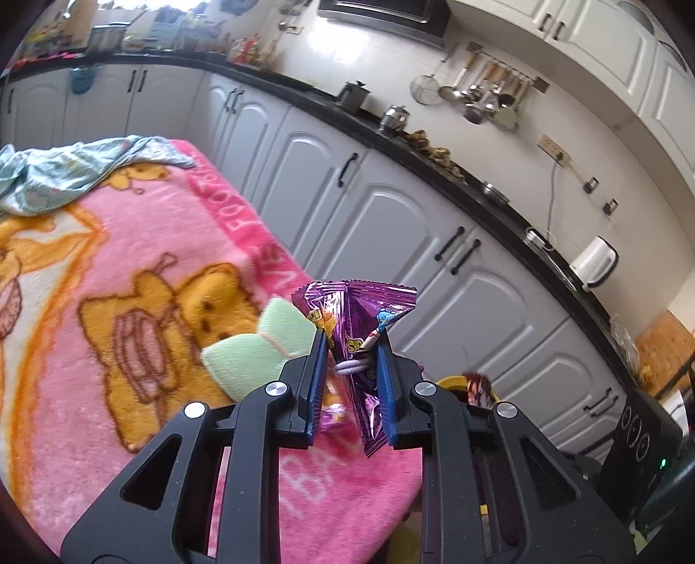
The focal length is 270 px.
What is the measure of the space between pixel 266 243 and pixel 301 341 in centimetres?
17.5

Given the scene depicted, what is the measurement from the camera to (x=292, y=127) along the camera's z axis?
889mm

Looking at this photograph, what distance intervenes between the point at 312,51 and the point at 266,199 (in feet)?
3.835

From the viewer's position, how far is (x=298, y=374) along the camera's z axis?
89mm

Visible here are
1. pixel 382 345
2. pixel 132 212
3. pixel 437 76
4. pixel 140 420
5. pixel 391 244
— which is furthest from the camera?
pixel 437 76

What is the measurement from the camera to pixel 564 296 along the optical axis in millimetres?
556

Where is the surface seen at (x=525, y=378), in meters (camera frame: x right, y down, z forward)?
(0.582, 0.335, 0.685)

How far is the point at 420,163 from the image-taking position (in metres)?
0.684

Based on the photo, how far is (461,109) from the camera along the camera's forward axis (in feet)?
3.331

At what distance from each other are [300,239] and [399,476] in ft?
2.991

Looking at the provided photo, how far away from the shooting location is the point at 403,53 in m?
1.031

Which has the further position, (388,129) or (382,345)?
(388,129)

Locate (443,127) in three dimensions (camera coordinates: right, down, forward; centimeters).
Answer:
(46.4, -71.6, 109.0)

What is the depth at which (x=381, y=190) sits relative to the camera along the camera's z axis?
78.9 centimetres

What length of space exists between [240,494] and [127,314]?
25.0cm

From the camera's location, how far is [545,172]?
0.899m

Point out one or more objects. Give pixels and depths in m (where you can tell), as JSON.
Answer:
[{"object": "light blue cloth", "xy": [65, 169]}, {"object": "purple snack wrapper", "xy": [365, 321], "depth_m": 0.107}, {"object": "pink blanket", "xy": [143, 243], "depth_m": 0.265}]

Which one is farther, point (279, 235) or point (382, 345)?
point (279, 235)
